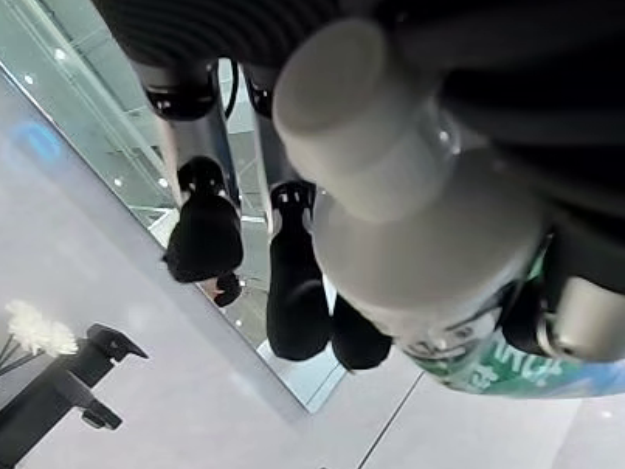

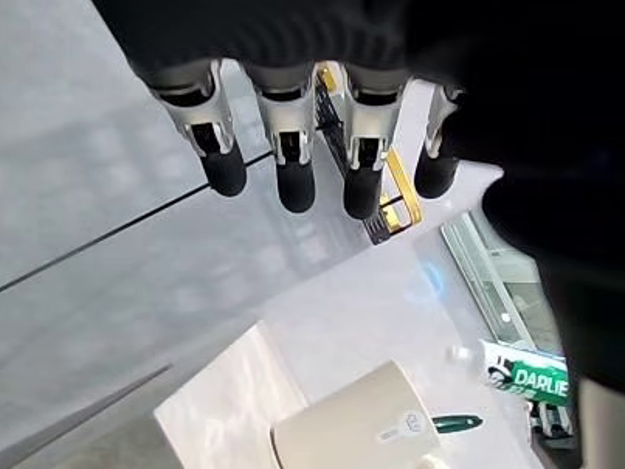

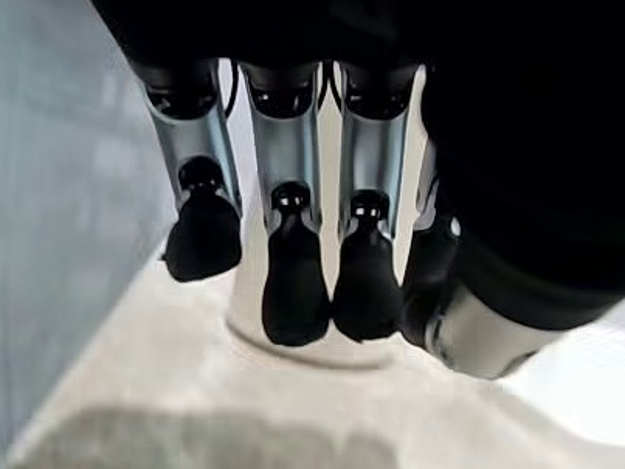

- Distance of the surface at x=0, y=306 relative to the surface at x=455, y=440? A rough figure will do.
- 47 centimeters.
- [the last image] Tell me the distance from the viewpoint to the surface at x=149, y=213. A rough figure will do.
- 50 centimeters.
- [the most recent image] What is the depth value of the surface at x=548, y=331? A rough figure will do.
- 8 centimeters.
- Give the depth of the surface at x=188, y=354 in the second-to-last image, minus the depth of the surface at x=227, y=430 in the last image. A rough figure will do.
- 50 centimeters.
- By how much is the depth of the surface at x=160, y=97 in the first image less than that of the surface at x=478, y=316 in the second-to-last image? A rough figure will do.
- 57 centimeters.
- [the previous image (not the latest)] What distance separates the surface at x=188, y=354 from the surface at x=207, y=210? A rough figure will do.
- 19 centimeters.
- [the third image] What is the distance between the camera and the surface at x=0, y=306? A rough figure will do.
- 49 centimeters.
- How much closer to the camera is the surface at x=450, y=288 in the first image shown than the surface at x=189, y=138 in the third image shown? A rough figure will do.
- 5 centimeters.
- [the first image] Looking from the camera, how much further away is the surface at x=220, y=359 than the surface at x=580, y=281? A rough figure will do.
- 61 centimeters.
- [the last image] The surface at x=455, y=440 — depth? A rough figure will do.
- 18 centimeters.
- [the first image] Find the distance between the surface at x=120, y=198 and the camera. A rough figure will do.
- 58 centimeters.
